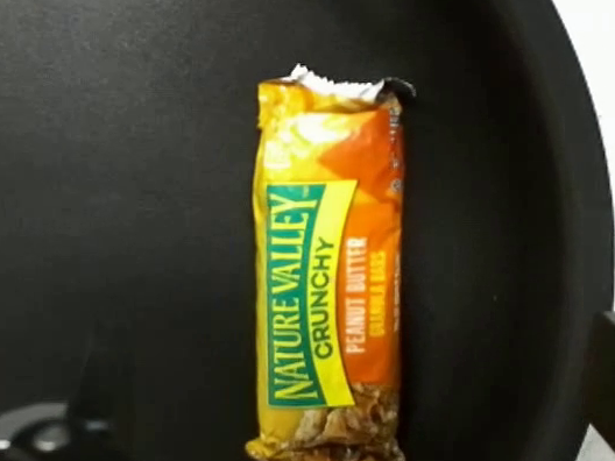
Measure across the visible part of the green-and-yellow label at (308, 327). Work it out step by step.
Real size: about 6.5 cm
Edge pixels: (308, 407), (310, 184)
Size in pixels = sqrt((310 - 308)^2 + (407 - 184)^2) = 223 px
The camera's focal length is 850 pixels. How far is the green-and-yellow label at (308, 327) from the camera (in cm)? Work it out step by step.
Depth = focal length * real size / size in pixels = 850 * 6.5 / 223 = 24.8 cm
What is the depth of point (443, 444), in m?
0.26
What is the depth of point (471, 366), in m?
0.25
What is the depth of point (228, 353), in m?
0.27
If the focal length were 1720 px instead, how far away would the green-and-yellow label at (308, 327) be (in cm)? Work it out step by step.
Depth = focal length * real size / size in pixels = 1720 * 6.5 / 223 = 50.1 cm
